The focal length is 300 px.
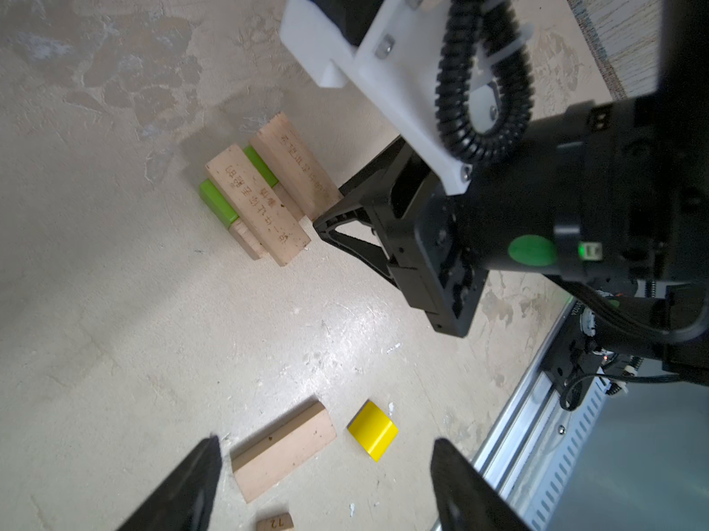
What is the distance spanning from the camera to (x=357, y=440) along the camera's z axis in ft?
0.806

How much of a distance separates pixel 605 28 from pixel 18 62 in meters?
0.668

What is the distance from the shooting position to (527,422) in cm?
35.4

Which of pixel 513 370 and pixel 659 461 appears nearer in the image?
pixel 513 370

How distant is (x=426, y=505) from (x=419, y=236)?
0.283 meters

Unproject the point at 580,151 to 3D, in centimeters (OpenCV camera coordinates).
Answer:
(7.3, -3.5, 10.4)

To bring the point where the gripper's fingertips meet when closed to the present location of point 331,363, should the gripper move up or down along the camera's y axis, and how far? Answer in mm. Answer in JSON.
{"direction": "down", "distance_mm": 28}

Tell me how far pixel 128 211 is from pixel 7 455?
148 millimetres

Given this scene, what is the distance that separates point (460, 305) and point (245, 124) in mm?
195

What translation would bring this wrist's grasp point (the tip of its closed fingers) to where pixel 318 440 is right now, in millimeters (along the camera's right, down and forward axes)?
(-18, 76, 132)

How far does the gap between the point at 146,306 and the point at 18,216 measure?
0.086 m

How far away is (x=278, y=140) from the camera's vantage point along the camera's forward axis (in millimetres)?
176

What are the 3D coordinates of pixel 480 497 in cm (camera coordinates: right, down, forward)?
(2.7, 4.8, 7.0)

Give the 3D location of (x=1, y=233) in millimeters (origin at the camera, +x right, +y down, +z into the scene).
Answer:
(-208, -17, 155)

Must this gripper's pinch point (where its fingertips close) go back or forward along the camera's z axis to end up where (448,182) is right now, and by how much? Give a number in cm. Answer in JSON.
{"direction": "forward", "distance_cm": 2.3}

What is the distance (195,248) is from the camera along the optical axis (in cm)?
20.3

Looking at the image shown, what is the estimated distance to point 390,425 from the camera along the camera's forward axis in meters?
0.252

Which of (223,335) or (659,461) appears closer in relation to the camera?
(223,335)

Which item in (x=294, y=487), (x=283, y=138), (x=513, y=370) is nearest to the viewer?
(x=283, y=138)

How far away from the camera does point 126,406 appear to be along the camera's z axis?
183mm

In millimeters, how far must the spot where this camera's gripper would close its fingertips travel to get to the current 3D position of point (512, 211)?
97

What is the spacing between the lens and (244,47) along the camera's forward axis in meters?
0.221

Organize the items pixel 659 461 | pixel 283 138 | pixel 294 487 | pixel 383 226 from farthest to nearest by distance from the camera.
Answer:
pixel 659 461, pixel 294 487, pixel 283 138, pixel 383 226

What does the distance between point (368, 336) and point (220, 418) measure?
13.0 centimetres

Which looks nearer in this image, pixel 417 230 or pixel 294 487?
pixel 417 230

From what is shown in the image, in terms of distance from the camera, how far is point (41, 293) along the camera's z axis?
0.536 ft

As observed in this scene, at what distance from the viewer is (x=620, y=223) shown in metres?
0.099
